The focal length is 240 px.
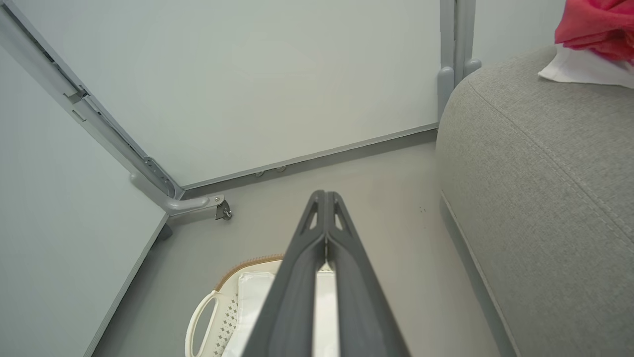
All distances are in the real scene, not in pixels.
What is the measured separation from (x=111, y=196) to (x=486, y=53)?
1.06 meters

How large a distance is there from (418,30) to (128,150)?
917 millimetres

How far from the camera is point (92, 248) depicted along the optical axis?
23.37 inches

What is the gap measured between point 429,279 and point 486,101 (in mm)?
354

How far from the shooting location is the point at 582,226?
19.1 cm

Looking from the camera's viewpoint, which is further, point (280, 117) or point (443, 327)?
point (280, 117)

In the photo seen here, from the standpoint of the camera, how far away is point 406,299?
48.2 cm

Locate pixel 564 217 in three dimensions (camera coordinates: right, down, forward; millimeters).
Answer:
(217, 34, 206)

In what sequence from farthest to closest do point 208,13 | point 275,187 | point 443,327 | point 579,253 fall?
point 275,187 > point 208,13 > point 443,327 > point 579,253

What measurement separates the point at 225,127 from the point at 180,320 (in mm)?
548

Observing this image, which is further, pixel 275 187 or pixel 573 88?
pixel 275 187

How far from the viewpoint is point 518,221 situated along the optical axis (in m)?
0.25

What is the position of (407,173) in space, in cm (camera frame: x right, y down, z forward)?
(26.9, -1.5, 71.7)

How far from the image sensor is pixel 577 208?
0.651ft

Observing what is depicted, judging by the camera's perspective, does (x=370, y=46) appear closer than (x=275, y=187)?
Yes

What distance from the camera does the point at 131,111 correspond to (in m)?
0.73

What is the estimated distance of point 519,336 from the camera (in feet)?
0.93

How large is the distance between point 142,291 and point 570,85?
1042mm

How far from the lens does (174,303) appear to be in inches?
26.00

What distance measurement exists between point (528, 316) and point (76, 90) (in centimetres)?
107.2

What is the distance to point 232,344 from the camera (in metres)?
0.45

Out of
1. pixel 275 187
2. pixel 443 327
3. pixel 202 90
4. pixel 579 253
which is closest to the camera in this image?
pixel 579 253

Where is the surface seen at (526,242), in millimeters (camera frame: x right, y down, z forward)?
(213, 65, 241)
